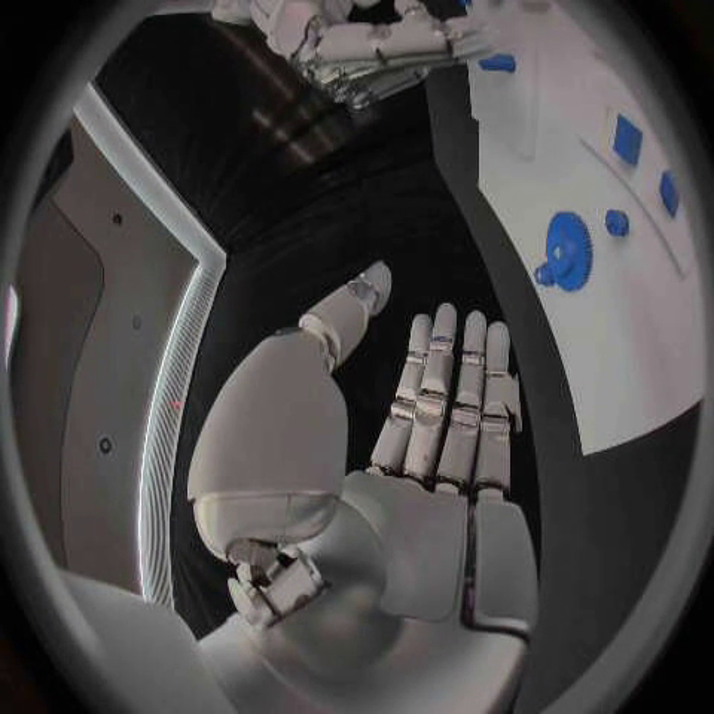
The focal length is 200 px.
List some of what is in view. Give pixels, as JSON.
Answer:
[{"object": "board", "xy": [594, 298]}, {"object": "gear", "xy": [565, 243]}]

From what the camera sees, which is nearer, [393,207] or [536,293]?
[536,293]

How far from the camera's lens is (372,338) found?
2.520ft

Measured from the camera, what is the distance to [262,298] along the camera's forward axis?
3.783 ft

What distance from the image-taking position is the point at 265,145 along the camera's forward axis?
3.212ft

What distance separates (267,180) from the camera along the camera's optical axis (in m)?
1.189

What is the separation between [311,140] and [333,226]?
54.1cm

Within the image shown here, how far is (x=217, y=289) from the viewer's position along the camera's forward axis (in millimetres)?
1536

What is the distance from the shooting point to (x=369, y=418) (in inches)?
26.92

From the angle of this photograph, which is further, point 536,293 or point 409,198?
point 409,198

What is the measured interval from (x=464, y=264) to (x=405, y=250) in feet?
0.849

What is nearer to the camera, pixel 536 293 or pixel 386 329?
pixel 536 293

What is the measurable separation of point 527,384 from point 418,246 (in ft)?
2.184

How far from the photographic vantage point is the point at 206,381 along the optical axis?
1.208 meters

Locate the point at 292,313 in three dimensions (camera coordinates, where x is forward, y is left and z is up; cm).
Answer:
(99.0, 34.1, 18.3)

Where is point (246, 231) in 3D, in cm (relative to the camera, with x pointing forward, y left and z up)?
(149.6, 99.8, 89.3)

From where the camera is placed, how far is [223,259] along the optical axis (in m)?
1.598

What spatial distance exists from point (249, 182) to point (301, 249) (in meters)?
0.721
